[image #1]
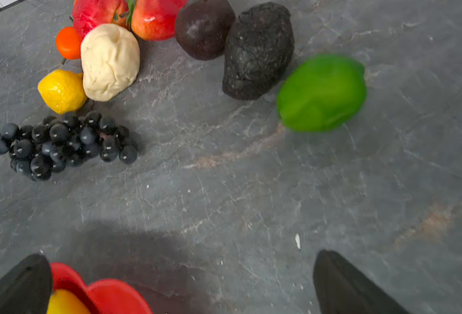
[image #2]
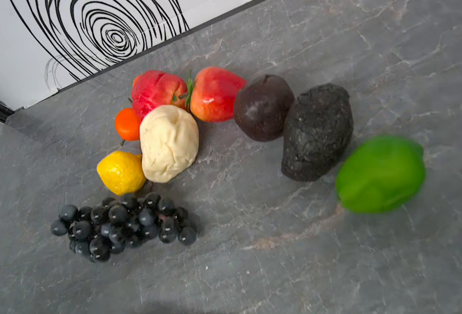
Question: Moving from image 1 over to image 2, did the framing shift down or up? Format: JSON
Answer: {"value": "up"}

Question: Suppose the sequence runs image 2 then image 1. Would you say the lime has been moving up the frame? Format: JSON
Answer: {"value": "yes"}

